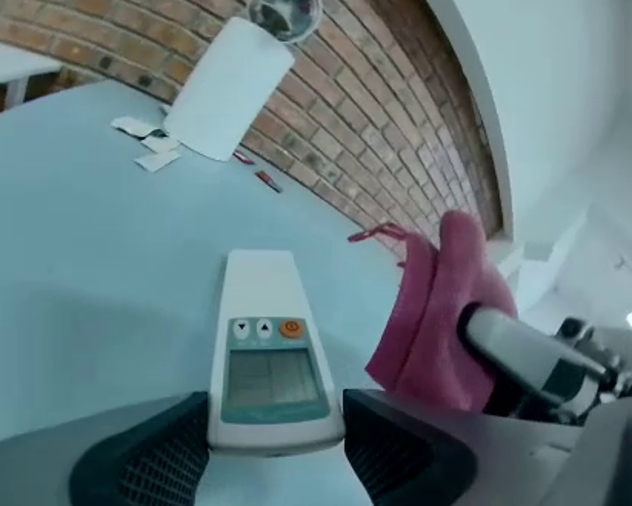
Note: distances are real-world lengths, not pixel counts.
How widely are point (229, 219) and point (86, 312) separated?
0.608 ft

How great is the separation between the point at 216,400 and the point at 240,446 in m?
0.021

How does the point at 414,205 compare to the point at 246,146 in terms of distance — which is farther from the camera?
the point at 414,205

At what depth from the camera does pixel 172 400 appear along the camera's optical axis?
0.061 metres

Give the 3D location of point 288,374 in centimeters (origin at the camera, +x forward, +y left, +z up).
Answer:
(8.9, 1.0, -5.1)

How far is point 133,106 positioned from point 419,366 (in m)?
0.528

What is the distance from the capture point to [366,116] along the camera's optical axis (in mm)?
675

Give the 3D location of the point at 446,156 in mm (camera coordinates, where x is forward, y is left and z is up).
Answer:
(898, -541, 399)

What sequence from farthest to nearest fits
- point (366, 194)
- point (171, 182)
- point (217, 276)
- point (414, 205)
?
point (414, 205)
point (366, 194)
point (171, 182)
point (217, 276)

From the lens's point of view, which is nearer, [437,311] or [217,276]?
[437,311]

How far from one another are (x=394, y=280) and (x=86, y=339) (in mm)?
632

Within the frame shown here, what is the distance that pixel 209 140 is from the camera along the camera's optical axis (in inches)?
13.43

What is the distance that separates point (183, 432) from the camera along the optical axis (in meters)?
0.052

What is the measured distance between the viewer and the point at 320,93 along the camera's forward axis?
58.4 centimetres

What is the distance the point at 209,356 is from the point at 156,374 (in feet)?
0.111

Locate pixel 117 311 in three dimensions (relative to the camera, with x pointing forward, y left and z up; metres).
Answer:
(0.093, 0.104, -0.030)

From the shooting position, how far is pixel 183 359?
10.4 centimetres

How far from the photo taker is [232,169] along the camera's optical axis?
0.390m

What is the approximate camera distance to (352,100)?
62.8 centimetres

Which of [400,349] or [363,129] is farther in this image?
[363,129]

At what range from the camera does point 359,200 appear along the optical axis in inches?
34.88

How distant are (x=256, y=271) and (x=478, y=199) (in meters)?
1.430

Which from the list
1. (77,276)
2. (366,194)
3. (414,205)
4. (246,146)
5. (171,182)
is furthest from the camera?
(414,205)
